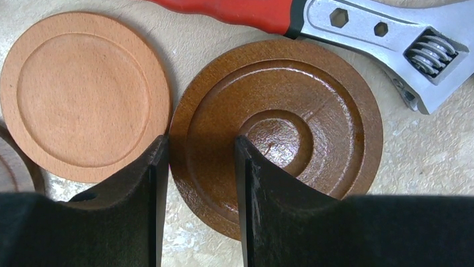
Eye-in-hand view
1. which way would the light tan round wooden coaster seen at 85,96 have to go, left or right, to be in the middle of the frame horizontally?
right
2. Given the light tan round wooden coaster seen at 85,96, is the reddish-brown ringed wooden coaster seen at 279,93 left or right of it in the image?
right
